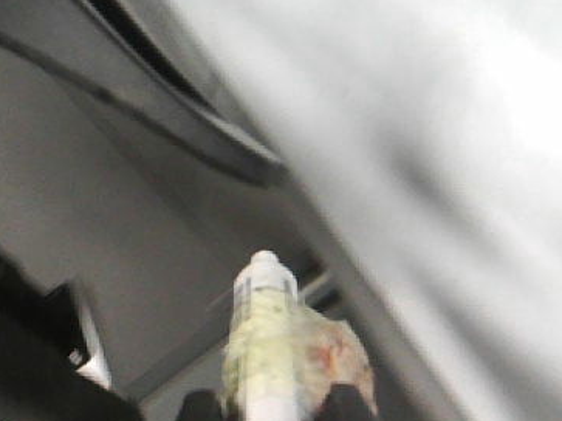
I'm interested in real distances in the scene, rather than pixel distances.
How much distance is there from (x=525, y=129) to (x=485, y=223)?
3.9 centimetres

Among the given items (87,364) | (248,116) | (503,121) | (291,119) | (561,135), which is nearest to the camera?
(561,135)

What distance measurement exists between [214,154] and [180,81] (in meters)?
0.020

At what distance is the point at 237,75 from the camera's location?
0.442 meters

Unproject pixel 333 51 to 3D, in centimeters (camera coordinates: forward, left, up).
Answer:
(32.6, -2.2, 6.7)

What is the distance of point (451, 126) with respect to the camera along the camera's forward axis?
0.845 feet

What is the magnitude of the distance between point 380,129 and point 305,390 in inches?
8.05

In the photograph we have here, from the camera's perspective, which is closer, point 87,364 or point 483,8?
point 483,8

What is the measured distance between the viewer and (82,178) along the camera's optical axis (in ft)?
3.864

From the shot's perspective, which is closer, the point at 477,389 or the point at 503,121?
the point at 503,121

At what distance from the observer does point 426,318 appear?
0.296 metres

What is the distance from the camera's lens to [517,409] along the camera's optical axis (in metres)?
0.254

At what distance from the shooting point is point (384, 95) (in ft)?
0.963

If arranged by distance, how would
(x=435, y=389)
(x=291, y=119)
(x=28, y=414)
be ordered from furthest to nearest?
(x=291, y=119) > (x=435, y=389) > (x=28, y=414)

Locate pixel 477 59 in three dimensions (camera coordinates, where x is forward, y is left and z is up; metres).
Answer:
(0.237, -0.061, 0.046)

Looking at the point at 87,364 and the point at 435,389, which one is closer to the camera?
the point at 435,389

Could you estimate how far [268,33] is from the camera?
390 mm

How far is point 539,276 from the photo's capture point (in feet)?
0.755

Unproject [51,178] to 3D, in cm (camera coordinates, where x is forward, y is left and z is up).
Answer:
(115.3, 34.8, 4.8)

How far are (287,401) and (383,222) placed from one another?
0.215 metres

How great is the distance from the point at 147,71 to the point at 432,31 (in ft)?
0.445

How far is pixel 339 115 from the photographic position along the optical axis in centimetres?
33.2

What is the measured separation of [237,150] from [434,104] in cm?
12.5
